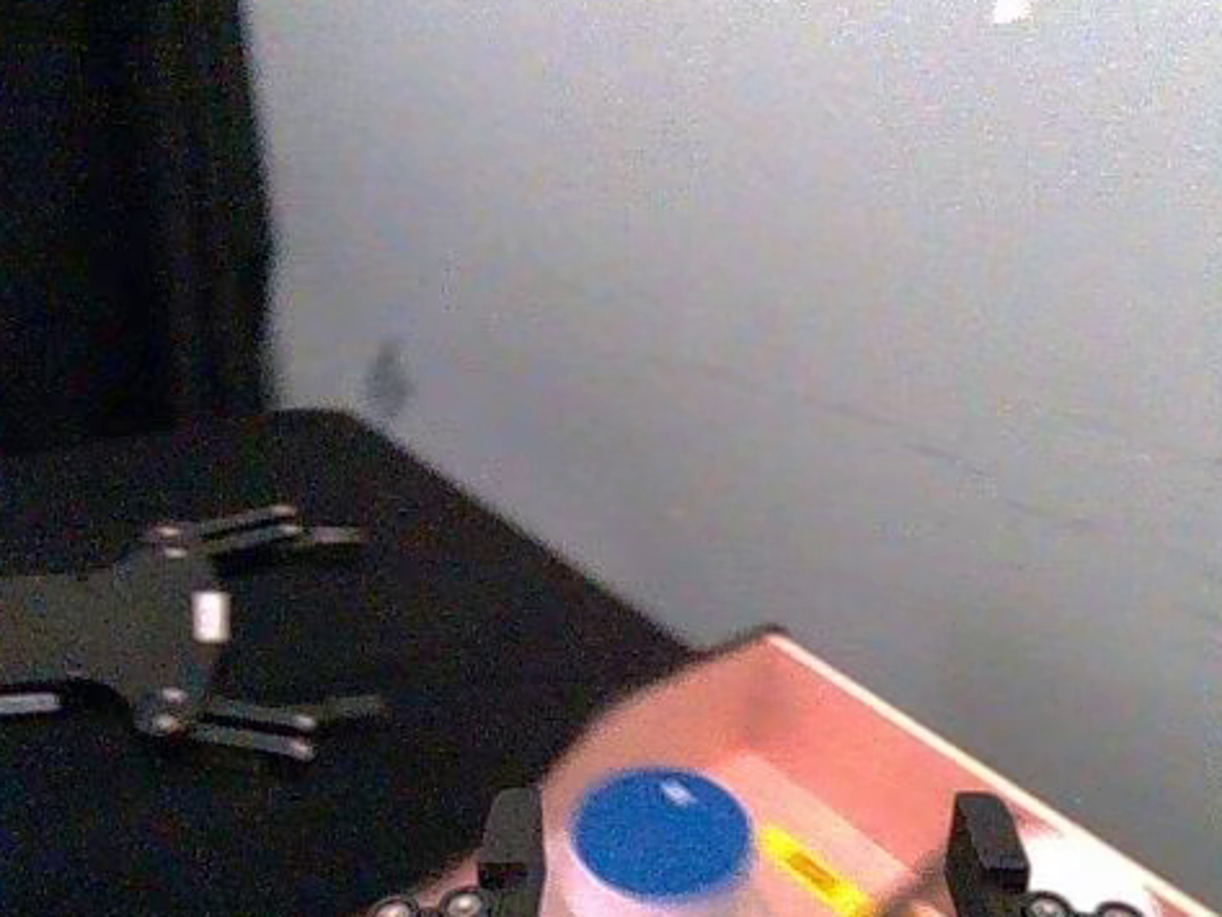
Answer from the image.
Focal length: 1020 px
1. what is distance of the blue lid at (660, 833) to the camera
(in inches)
11.0 in
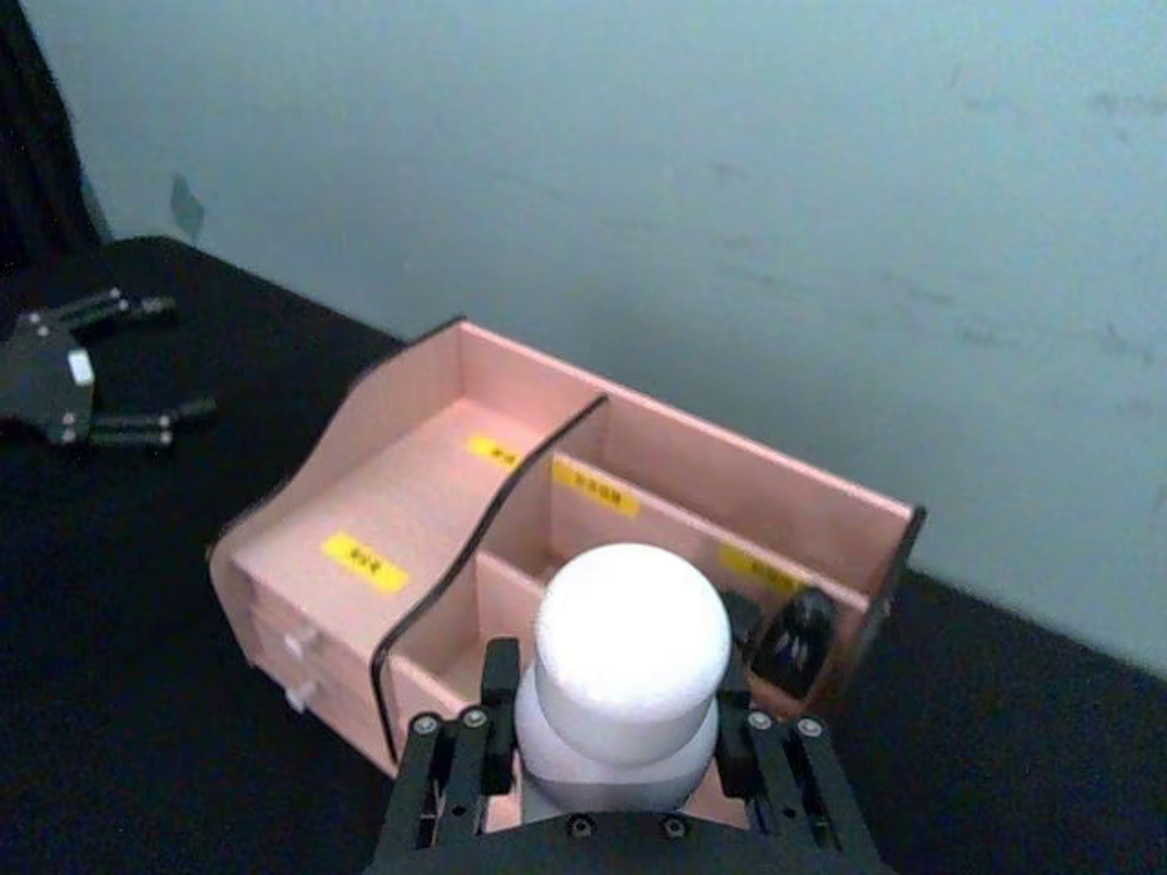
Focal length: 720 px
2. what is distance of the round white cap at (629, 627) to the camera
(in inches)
4.6 in
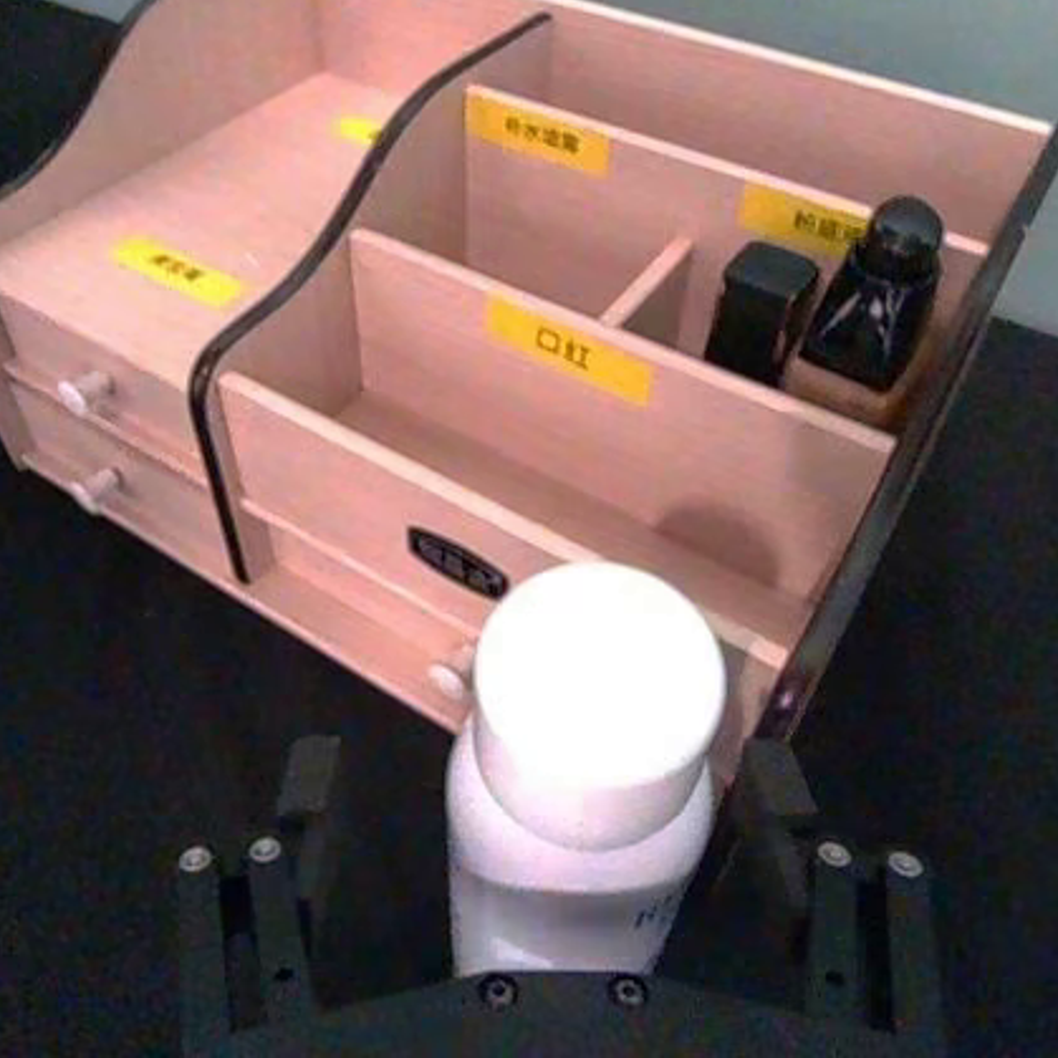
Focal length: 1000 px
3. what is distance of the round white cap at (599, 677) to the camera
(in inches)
5.4 in
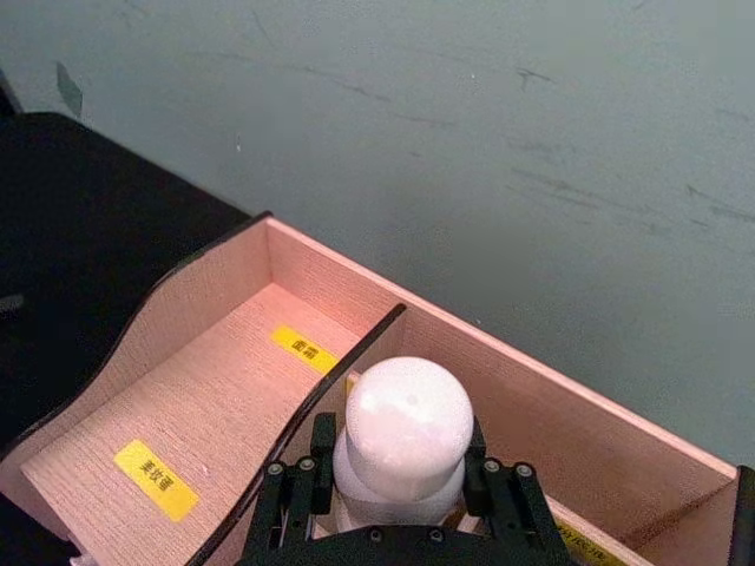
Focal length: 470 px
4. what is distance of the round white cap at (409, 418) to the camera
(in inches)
4.6 in
